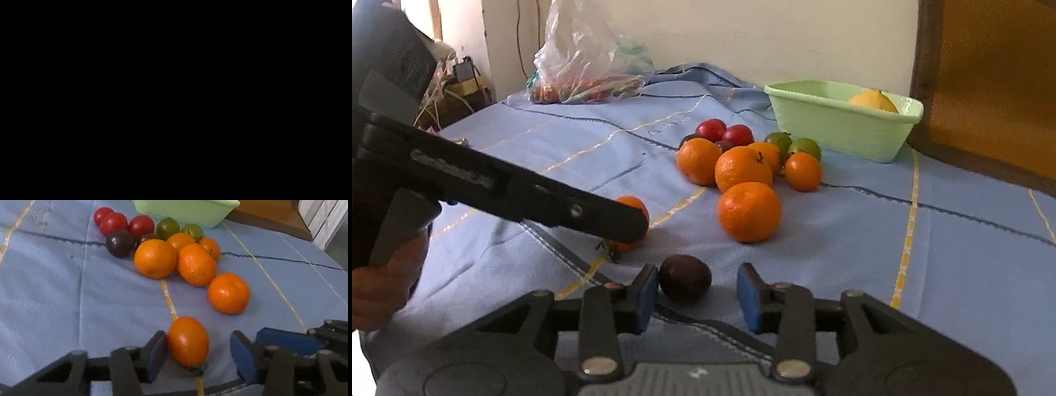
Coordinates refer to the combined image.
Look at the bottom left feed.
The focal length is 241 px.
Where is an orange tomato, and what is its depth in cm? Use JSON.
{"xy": [188, 342], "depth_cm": 14.4}
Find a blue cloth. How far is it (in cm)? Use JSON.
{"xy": [35, 284], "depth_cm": 15.2}
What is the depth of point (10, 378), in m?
0.094
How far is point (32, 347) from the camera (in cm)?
11.7
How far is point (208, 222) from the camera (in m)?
0.354
